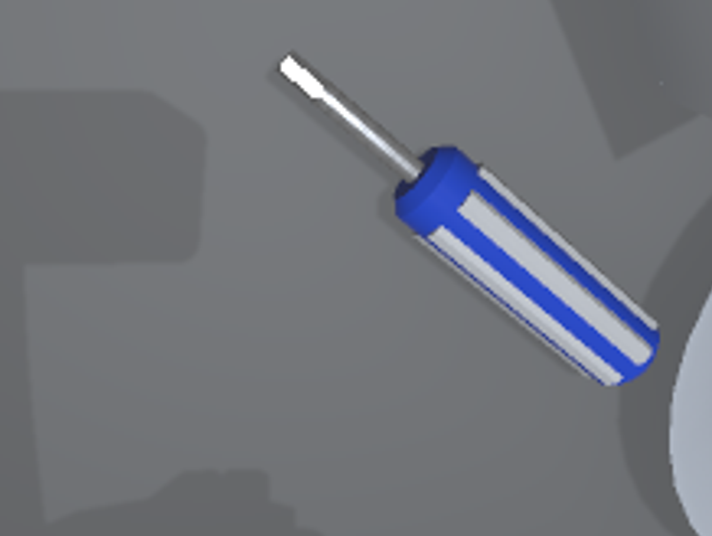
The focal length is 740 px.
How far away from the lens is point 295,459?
216 mm

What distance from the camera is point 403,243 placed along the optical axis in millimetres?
192

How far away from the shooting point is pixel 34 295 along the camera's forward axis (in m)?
0.19

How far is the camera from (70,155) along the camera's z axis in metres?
0.18

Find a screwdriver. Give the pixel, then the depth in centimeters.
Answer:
(501, 243), 16.9 centimeters

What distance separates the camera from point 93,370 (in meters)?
0.20

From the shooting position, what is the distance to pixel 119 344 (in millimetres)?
200

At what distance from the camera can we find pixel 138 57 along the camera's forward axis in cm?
17.3

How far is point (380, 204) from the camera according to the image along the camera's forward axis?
188mm
